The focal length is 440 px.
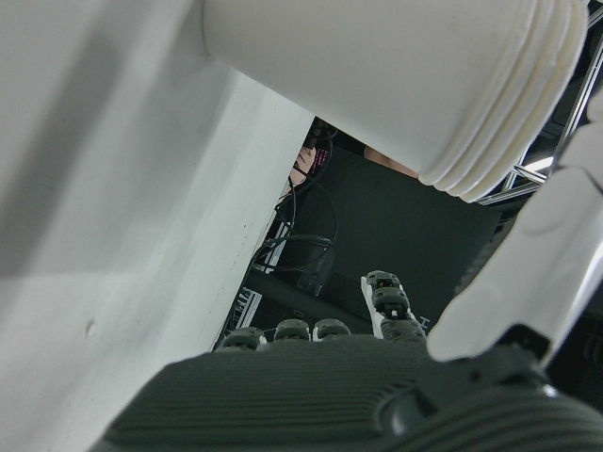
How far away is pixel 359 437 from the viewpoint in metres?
0.08

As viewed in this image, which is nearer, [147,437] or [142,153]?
[147,437]

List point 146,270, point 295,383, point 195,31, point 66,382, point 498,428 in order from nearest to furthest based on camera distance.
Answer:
point 498,428
point 295,383
point 195,31
point 66,382
point 146,270

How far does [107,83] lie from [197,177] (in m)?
0.10

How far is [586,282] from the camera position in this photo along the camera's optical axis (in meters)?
0.08

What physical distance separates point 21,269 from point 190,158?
0.326 feet

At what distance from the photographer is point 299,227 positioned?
0.76 m

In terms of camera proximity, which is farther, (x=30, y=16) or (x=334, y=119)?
(x=334, y=119)

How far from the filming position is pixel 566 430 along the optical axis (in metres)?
0.07

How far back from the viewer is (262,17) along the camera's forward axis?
15.0 centimetres

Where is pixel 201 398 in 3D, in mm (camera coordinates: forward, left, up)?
(87, 20, -34)

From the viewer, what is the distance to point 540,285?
7.7cm

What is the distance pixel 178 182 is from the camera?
213 mm

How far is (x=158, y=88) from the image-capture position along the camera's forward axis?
0.16 metres

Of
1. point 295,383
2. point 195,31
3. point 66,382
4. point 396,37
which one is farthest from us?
point 66,382

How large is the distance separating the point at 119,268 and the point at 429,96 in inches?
5.78

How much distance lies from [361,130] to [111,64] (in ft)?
0.28

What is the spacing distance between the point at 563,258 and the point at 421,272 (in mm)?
665

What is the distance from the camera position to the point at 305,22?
0.14 meters

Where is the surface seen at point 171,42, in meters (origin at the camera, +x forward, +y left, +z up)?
(0.154, 0.046, 0.066)

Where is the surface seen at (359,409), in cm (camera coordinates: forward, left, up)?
(8.1, -1.1, -3.4)

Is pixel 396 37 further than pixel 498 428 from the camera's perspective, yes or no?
Yes
